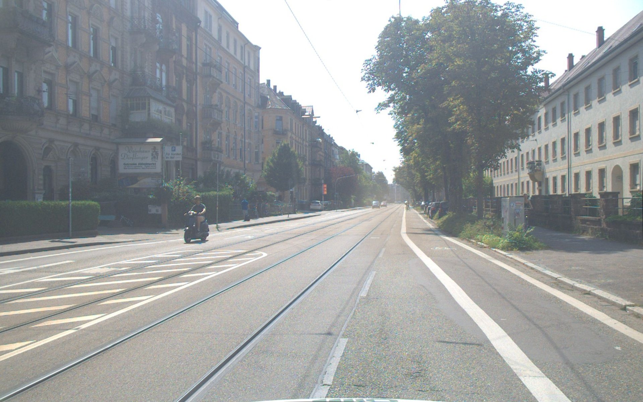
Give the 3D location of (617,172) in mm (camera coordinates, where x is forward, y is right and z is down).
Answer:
(34920, 18742, -1542)

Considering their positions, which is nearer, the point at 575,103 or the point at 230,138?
the point at 575,103

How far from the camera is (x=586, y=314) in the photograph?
24.9 ft

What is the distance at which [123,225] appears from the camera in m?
28.7

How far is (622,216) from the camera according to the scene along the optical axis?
1843 centimetres

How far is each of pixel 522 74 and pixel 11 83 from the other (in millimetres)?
23633

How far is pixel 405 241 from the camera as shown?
65.4 ft

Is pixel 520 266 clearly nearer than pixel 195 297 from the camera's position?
No

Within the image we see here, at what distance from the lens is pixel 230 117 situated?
193 feet

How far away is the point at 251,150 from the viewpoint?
66.4 metres

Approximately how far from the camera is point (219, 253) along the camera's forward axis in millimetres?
16321

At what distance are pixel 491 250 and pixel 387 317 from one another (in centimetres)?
1053

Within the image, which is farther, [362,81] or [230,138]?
[230,138]

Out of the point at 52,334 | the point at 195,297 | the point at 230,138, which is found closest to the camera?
the point at 52,334

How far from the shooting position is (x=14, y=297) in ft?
29.2

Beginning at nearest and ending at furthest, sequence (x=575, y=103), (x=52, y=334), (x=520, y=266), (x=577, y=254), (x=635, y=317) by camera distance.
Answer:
(x=52, y=334), (x=635, y=317), (x=520, y=266), (x=577, y=254), (x=575, y=103)

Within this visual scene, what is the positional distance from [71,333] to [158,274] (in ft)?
17.4

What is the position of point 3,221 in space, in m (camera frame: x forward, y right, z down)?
(18.09, -10.82, 0.76)

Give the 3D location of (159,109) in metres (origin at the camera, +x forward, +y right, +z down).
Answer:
(37.35, -11.57, -5.80)

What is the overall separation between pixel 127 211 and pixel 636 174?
96.0 ft

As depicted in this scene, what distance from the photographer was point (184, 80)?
46.5m

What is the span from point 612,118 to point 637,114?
3238 mm

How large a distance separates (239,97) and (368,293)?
56.0 metres
